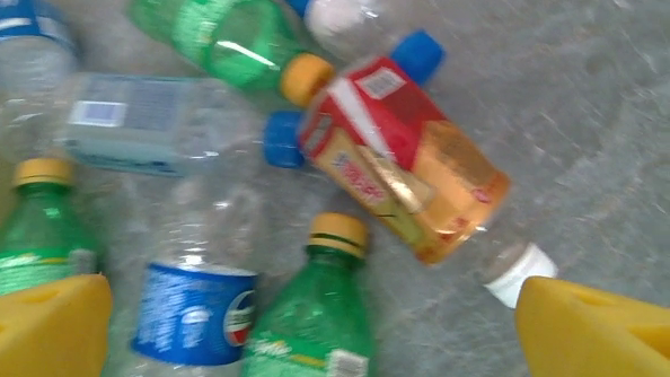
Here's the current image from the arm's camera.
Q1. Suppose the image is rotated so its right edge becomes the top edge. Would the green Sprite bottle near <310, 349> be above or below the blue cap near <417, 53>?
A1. below

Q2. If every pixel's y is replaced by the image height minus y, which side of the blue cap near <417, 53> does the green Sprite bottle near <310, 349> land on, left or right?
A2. left

